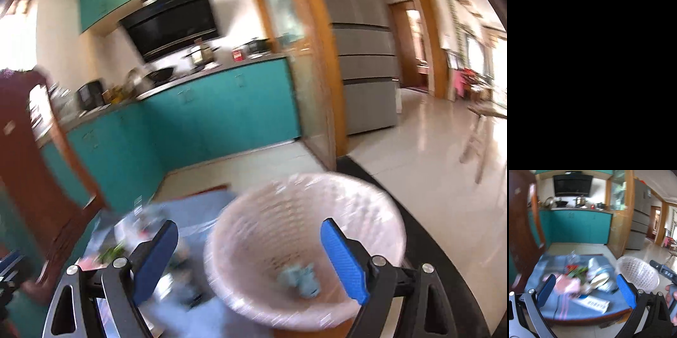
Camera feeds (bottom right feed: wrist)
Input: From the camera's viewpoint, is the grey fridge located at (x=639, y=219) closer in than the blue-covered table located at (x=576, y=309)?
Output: No.
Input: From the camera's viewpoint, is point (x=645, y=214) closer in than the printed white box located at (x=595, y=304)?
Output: No.
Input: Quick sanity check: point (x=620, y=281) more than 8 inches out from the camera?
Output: No.
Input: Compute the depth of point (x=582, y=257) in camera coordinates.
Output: From the viewpoint of this photo, point (x=582, y=257) is 48.3 centimeters away.
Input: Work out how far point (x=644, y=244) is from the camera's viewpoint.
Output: Point (x=644, y=244) has a depth from the camera of 246.7 centimeters.
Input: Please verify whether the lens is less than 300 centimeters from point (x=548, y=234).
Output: Yes.
